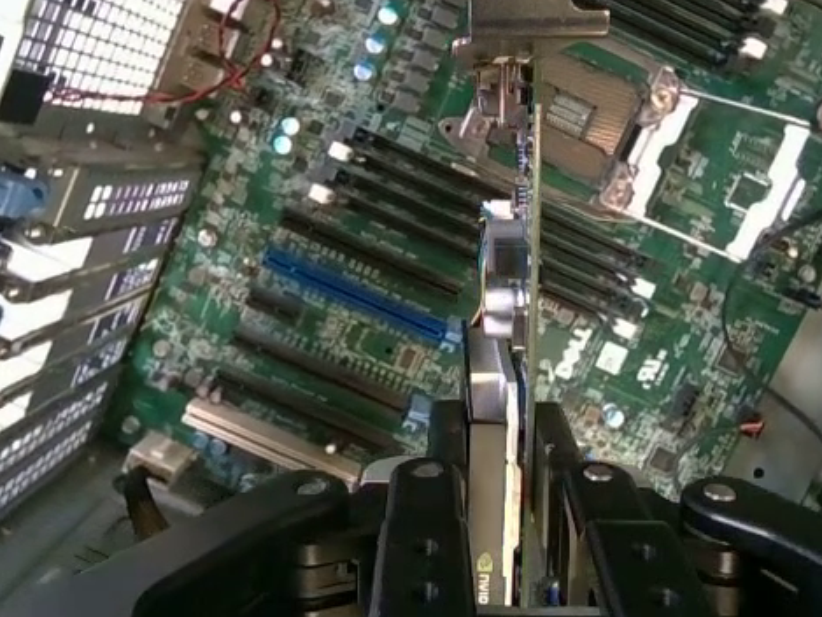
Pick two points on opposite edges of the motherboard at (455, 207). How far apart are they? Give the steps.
Real size ≈ 29.2 cm
Endpoints: (208, 103), (786, 348)
Size in the image = sqrt((786 - 208)^2 + (348 - 103)^2) = 628 px
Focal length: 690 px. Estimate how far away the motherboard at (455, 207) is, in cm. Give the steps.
Distance = focal length * real size / size in the image = 690 * 29.2 / 628 = 32.1 cm
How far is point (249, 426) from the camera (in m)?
0.322
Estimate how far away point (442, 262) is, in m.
0.321
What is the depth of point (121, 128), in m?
0.269
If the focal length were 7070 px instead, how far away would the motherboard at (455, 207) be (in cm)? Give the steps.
Distance = focal length * real size / size in the image = 7070 * 29.2 / 628 = 328.7 cm
